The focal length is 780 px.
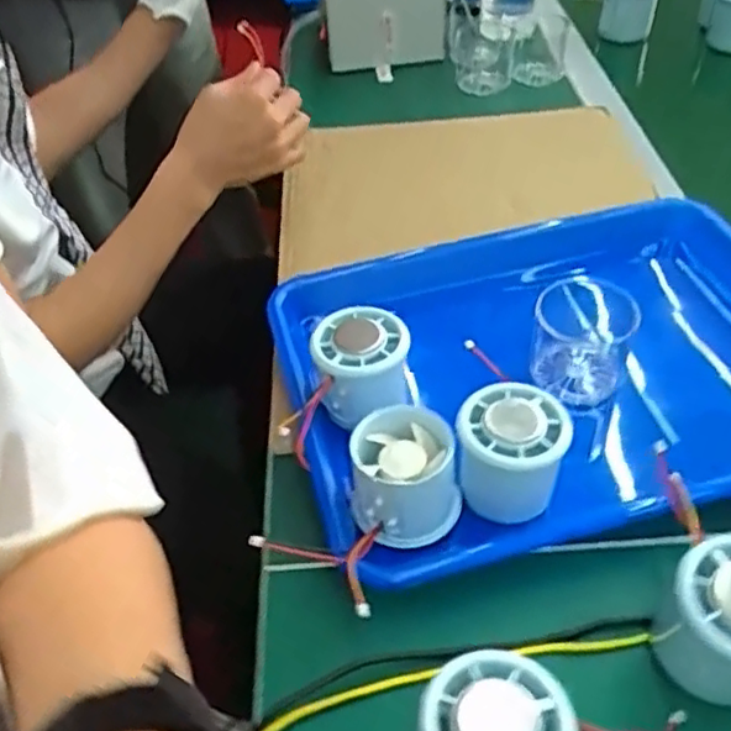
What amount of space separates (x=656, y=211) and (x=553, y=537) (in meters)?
0.265

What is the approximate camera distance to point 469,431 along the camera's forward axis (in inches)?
15.74

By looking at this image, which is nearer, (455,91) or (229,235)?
(229,235)

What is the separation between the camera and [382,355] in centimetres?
44.1

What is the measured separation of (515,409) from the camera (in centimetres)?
40.7

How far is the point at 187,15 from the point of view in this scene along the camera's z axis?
0.814 metres

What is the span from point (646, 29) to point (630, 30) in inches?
0.72

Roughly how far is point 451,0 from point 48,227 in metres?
0.501

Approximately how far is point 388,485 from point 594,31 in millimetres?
677

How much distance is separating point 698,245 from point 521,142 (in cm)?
26.0

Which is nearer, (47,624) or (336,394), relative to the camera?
(47,624)

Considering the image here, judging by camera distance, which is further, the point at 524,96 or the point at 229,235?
the point at 524,96

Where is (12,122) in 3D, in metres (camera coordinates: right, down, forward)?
(-0.277, -0.191, 0.609)

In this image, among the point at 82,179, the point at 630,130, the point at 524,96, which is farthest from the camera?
the point at 82,179

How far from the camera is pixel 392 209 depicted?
0.865 meters

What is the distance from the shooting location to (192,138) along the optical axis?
0.596 metres

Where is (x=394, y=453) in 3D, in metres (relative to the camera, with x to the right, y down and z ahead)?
(0.015, 0.046, 0.404)

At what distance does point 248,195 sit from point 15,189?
0.193m

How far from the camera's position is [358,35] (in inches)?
31.63

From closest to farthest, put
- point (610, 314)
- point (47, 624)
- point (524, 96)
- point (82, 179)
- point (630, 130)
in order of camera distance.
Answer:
point (47, 624) → point (610, 314) → point (630, 130) → point (524, 96) → point (82, 179)

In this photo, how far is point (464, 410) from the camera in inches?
15.79

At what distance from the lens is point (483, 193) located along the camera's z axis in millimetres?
825

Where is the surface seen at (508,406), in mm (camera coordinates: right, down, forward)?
(75, 22, 408)
